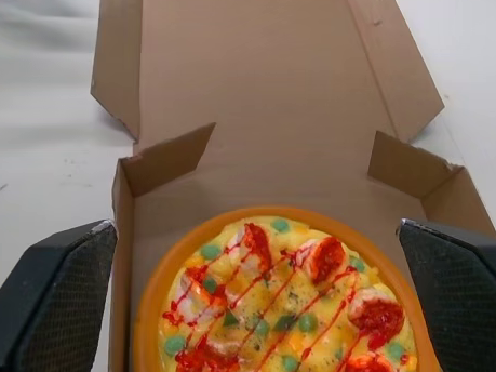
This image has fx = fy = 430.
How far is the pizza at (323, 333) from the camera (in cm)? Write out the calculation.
Actual size ≈ 13.6 cm
Edge pixels: (160, 333), (412, 333)
Apparent size = 412 - 160 = 252 px
Distance from the camera = focal length × actual size / apparent size = 430 × 13.6 / 252 = 23.2 cm
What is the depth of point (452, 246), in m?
0.081
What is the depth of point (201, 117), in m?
0.322
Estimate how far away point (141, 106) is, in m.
0.318
